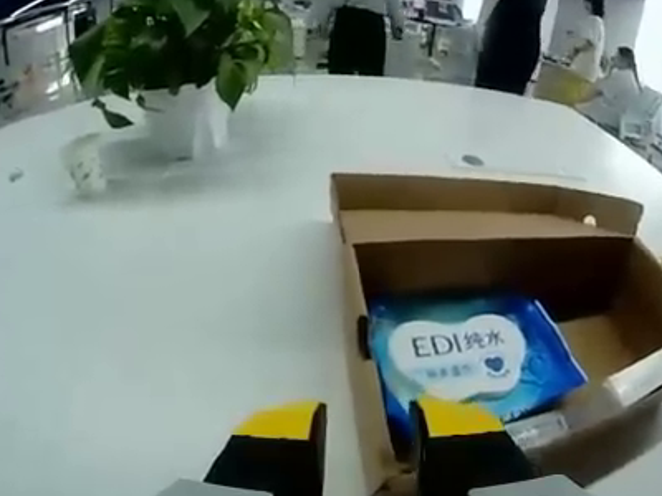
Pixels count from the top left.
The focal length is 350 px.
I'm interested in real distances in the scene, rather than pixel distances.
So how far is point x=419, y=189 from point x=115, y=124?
~52.2 centimeters.

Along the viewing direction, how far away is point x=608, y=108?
~216.5 centimeters.

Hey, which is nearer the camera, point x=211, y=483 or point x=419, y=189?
Point x=211, y=483.

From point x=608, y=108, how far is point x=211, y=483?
~346.7 centimeters.

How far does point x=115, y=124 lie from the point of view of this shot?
~50.3 centimeters.

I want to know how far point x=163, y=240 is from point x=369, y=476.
~32.7 centimeters.

